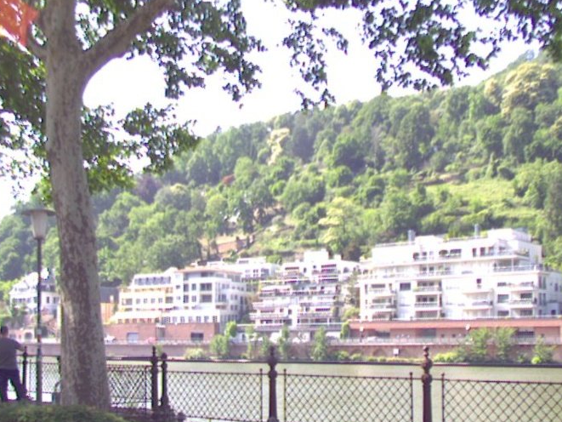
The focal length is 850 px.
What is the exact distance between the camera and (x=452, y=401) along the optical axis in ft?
33.5

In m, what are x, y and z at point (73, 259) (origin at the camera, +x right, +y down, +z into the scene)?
(-2.87, 0.66, 11.60)

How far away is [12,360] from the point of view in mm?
16693

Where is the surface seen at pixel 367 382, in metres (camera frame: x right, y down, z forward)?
(1.13, 2.18, 11.01)

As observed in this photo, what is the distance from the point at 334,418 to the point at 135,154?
12.8m

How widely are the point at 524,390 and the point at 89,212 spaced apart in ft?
20.3

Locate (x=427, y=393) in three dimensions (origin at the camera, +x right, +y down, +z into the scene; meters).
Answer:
(1.80, 2.19, 10.41)

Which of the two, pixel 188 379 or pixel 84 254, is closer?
pixel 84 254

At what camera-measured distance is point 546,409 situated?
31.4 ft

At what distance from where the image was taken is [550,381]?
9497 mm

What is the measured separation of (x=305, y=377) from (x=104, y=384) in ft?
9.17

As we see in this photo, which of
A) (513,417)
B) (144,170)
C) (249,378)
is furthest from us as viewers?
(144,170)

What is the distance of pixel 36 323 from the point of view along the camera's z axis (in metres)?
14.8

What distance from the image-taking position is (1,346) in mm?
16638

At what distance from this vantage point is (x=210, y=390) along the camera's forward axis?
12.8m

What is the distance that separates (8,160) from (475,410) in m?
18.9

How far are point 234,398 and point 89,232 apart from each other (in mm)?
3192

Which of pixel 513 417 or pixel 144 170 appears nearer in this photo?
pixel 513 417

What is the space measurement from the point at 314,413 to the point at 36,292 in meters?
6.07

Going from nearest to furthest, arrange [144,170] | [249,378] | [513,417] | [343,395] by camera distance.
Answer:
1. [513,417]
2. [343,395]
3. [249,378]
4. [144,170]

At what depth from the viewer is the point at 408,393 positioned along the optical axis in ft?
35.1

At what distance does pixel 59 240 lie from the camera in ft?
38.6

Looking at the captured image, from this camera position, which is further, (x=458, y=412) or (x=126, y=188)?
(x=126, y=188)
